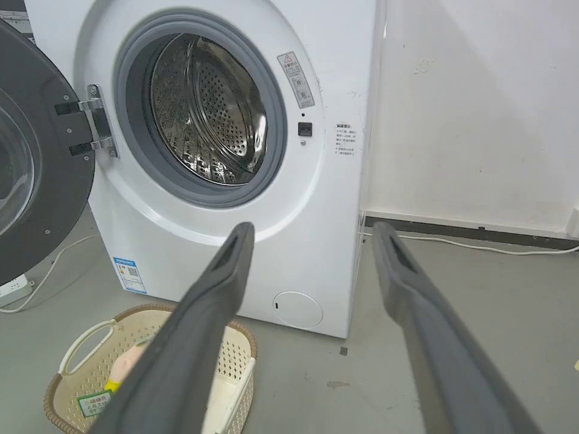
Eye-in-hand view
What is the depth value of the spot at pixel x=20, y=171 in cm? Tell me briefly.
Around 50.5 centimetres.

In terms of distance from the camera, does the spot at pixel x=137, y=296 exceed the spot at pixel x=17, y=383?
yes

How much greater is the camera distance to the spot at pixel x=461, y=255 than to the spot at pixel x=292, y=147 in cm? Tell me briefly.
44.3 centimetres more distance.

